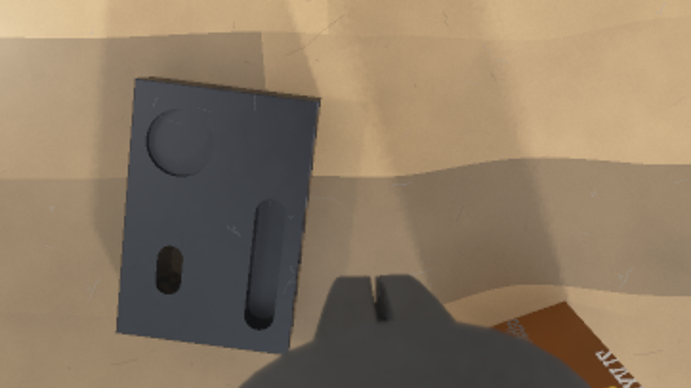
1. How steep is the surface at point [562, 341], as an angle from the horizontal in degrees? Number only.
90
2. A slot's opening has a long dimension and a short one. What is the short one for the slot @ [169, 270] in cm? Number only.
1
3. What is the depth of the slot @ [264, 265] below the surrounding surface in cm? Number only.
1
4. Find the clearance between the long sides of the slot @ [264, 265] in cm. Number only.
1
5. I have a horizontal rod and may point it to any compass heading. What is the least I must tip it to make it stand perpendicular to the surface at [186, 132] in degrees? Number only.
90
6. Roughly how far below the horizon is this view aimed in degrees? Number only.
78
